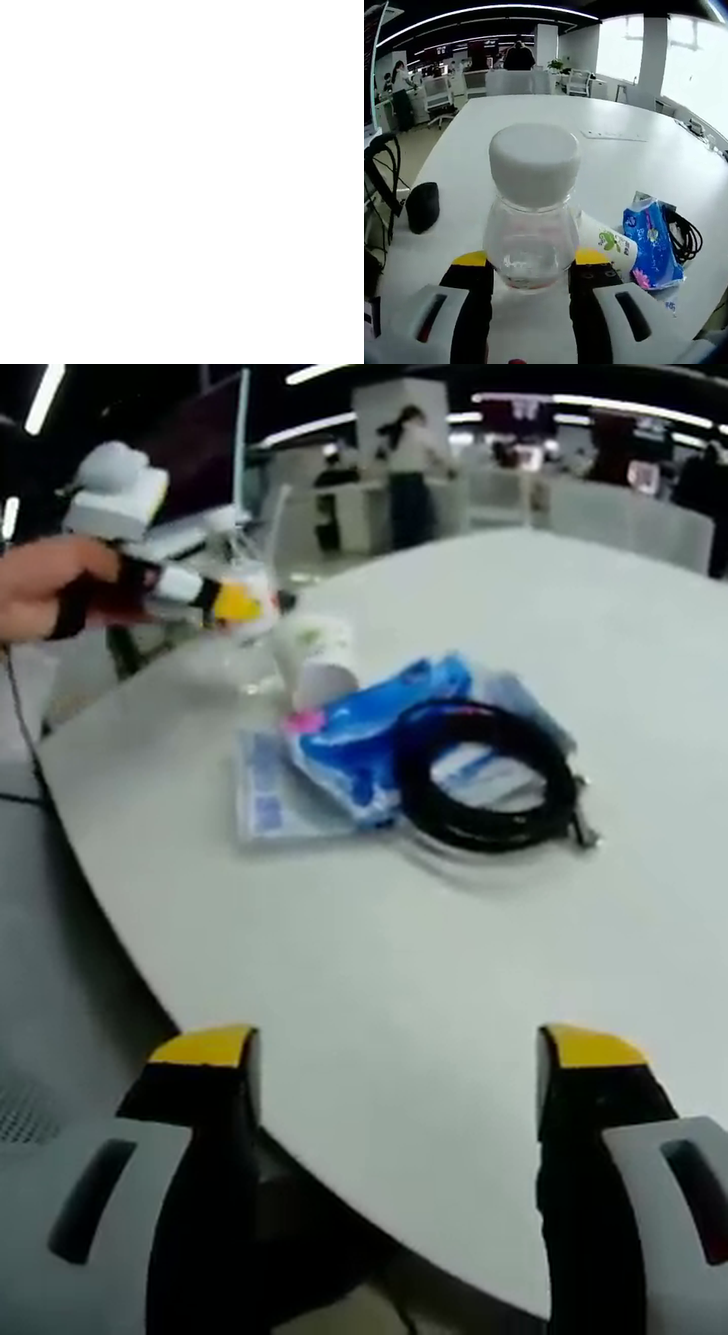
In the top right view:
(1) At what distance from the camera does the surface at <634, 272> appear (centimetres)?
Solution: 15.2 cm
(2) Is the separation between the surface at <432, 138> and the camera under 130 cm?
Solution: No
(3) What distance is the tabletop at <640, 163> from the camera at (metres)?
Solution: 0.385 m
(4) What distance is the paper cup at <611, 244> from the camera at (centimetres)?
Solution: 14.9 cm
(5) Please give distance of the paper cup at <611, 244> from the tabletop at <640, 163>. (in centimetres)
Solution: 32.4 cm
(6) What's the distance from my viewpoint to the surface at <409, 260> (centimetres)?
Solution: 14.4 cm
